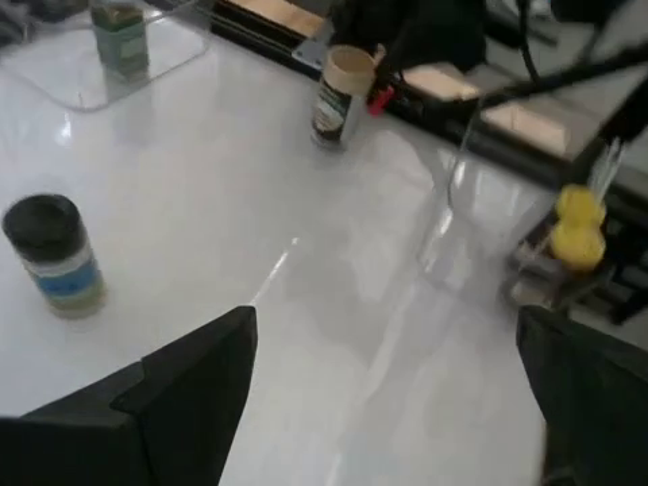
1. Is the surface at [458, 53] nearer the camera than the surface at [272, 243] is? Answer yes or no.
Yes.
2. Is the surface at [76, 209] nearer the camera than the surface at [0, 38] is? Answer yes or no.
Yes.
3. Is the surface at [501, 184] nearer the camera than the surface at [245, 193] is? Answer yes or no.
No.
4. Find out if the surface at [429, 223] is farther than 300 millimetres from the camera
Answer yes or no.
Yes.
